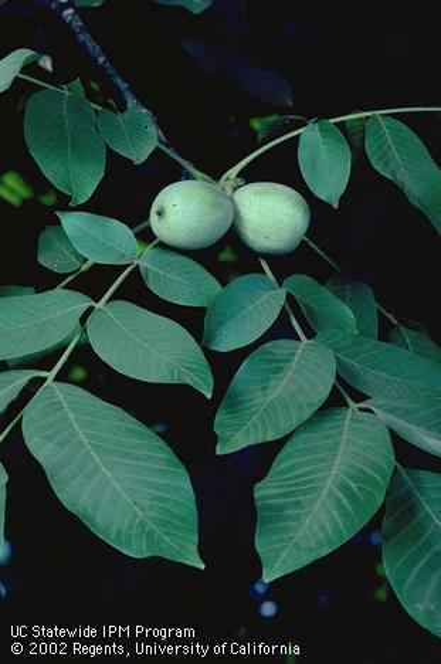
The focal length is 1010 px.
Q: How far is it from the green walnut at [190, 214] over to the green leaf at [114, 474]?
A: 208 mm
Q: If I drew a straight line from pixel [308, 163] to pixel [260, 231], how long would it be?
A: 59 mm
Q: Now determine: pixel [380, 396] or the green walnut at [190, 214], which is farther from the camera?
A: The green walnut at [190, 214]
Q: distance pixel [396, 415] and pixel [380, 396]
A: 13 mm
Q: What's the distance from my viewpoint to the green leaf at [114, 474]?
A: 475 mm
